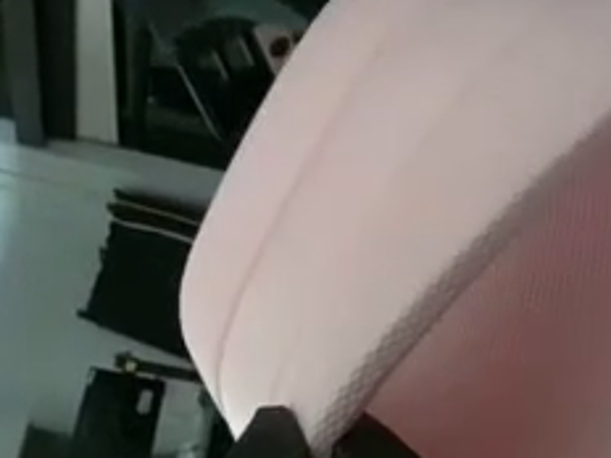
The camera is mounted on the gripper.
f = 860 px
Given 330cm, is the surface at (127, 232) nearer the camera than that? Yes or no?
no

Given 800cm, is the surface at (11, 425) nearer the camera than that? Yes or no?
yes

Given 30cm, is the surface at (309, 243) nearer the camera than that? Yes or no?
yes

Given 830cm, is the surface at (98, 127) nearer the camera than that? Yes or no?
yes

